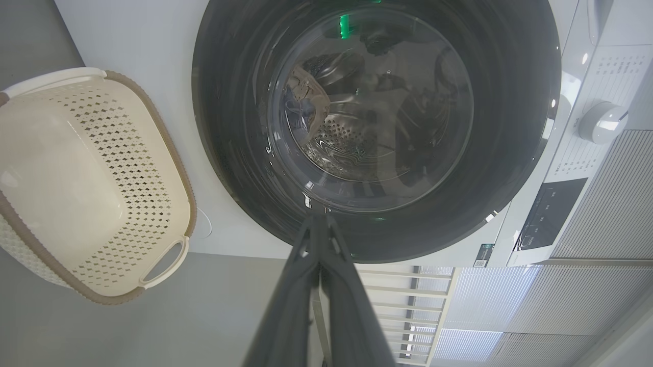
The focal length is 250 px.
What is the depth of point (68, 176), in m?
0.372
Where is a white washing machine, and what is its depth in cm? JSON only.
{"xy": [134, 37], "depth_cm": 34.7}
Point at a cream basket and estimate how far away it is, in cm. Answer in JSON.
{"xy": [98, 202], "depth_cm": 41.8}
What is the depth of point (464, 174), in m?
0.355
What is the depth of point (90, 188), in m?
0.404
